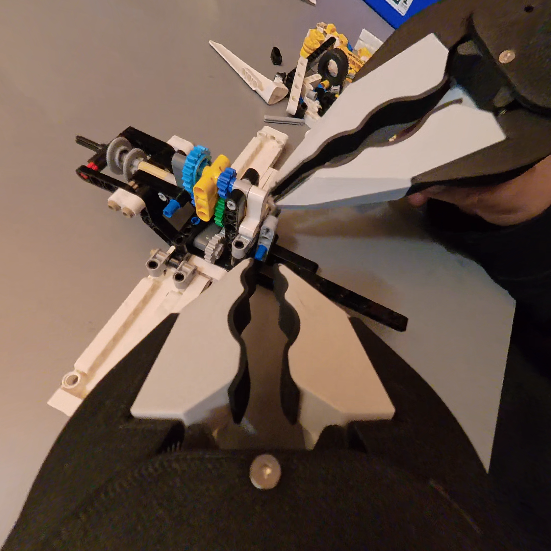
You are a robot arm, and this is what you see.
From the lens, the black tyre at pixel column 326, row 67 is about 11.3 inches away.
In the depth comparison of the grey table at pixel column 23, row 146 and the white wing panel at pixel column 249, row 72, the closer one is the grey table.
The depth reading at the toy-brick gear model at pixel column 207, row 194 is 4.9 inches.
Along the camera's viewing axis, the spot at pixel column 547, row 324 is 9.5 inches out.
